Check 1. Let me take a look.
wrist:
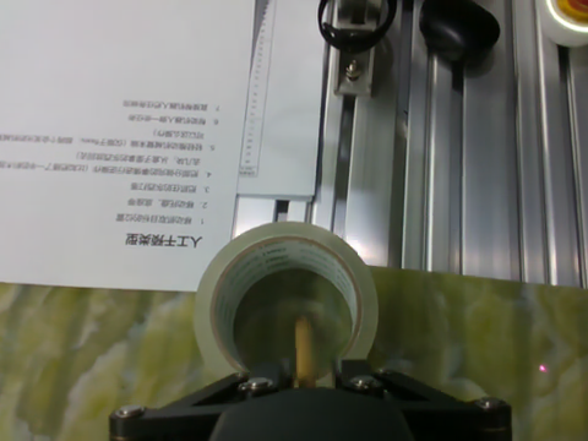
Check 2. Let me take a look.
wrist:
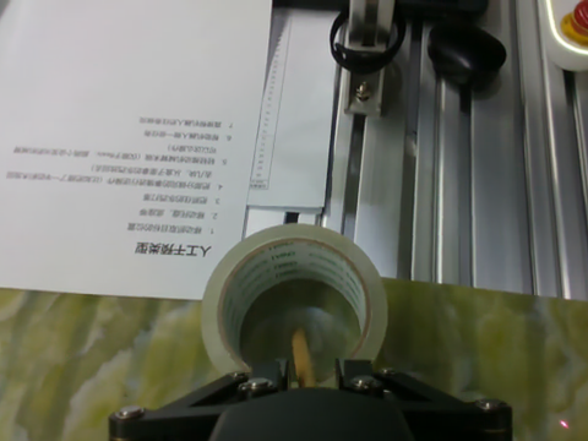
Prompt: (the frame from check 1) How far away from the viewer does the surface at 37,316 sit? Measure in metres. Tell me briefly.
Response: Roughly 0.362 metres.

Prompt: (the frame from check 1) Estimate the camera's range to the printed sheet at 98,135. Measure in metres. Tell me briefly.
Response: Maybe 0.406 metres.

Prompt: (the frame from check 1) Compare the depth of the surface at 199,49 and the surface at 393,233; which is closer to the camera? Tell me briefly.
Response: Going with the surface at 393,233.

